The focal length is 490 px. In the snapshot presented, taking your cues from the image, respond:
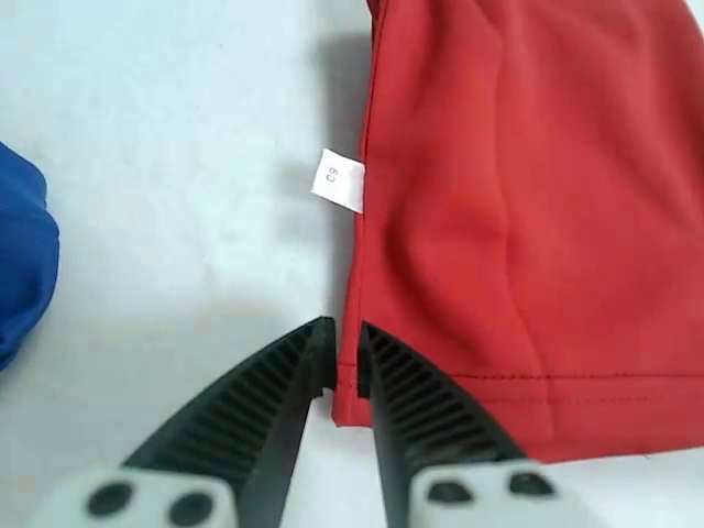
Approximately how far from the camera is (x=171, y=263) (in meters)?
0.154

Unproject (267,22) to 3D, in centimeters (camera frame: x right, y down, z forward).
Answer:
(-3.4, -8.8, 18.2)

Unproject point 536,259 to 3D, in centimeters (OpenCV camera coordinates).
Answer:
(5.5, -0.2, 15.8)

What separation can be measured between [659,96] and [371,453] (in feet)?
0.521

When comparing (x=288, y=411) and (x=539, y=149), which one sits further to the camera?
(x=539, y=149)

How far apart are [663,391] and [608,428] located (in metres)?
0.024

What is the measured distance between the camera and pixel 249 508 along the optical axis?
0.079 m

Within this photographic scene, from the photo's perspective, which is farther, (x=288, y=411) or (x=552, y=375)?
(x=552, y=375)

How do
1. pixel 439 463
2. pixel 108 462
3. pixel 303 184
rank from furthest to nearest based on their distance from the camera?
pixel 303 184, pixel 108 462, pixel 439 463

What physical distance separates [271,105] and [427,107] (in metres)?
0.057

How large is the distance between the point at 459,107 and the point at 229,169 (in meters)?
0.076

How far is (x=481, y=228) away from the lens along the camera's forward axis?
0.490ft

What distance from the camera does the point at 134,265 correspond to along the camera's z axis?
153 millimetres

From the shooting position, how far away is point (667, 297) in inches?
6.43

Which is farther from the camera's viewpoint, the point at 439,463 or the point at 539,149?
the point at 539,149

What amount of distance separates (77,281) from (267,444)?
0.096 meters

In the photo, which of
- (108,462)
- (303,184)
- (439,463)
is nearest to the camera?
(439,463)

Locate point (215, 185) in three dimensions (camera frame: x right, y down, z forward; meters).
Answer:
(-0.048, -0.026, 0.163)

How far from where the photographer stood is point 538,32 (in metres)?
0.169

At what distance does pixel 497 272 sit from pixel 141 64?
0.138 meters

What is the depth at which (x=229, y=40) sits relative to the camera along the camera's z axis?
17.7 centimetres

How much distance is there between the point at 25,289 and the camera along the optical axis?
0.134m

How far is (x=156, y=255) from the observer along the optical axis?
0.154 meters
